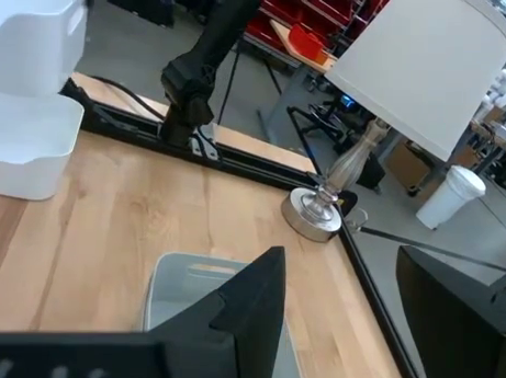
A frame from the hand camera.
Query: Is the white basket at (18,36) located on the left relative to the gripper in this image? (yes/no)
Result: yes
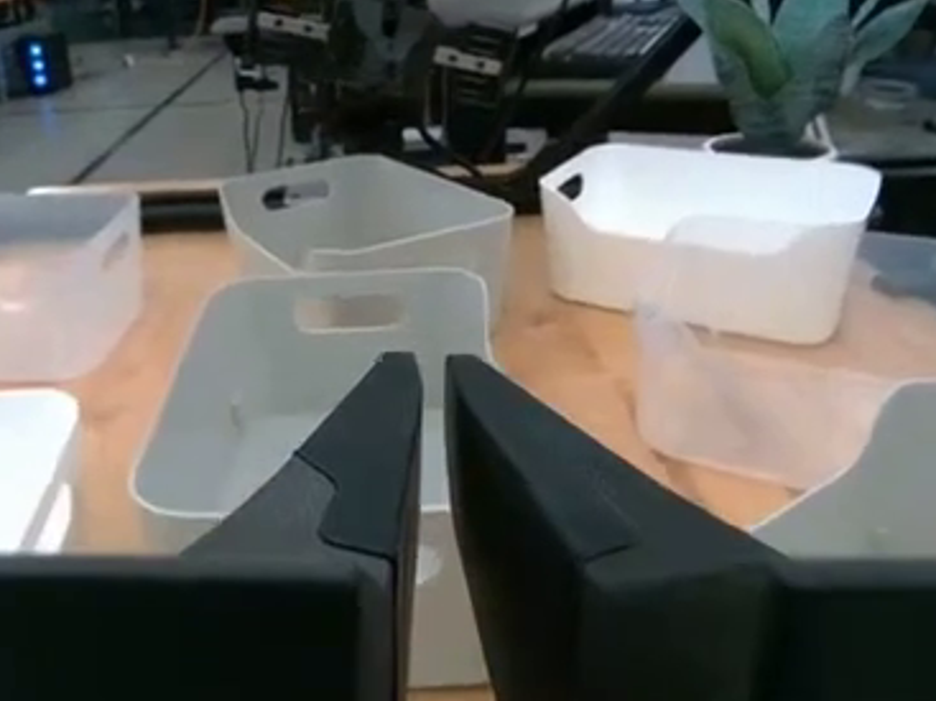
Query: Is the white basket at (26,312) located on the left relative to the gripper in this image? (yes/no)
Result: yes
